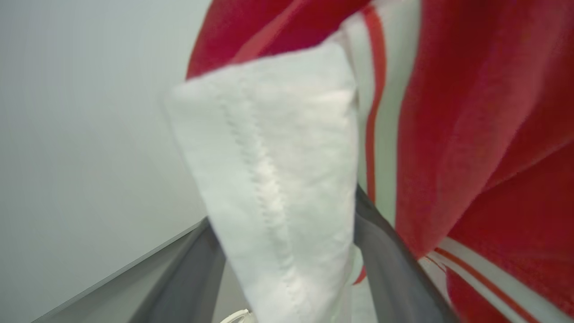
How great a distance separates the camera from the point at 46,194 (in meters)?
0.403

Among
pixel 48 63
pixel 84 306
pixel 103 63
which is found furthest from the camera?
pixel 84 306

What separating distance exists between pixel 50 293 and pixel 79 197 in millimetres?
185

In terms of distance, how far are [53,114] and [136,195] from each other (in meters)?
0.272

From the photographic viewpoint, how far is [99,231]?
0.508m

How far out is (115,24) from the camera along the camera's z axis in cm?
39.6

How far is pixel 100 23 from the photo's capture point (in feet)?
1.164

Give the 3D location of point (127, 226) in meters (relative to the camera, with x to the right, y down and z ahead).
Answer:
(-0.409, 0.170, 0.557)

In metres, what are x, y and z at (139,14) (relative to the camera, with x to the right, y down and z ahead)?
(-0.297, -0.296, 0.430)

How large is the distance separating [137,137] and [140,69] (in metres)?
0.150

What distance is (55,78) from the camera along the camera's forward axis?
0.315 meters

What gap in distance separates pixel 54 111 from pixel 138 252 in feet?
1.444

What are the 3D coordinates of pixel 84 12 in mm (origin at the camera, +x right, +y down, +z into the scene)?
(-309, -227, 318)

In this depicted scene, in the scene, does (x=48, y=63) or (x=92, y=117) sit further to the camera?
(x=92, y=117)

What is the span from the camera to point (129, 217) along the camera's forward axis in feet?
1.814

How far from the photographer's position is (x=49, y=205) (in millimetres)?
417

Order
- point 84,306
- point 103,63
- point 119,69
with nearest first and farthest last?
point 103,63 → point 119,69 → point 84,306

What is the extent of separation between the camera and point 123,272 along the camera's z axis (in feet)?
2.096

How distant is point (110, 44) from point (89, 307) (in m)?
0.650

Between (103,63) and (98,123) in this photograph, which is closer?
(103,63)

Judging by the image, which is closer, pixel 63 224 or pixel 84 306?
pixel 63 224

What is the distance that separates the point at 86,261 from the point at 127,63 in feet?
1.550

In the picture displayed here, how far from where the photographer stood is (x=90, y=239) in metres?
0.498
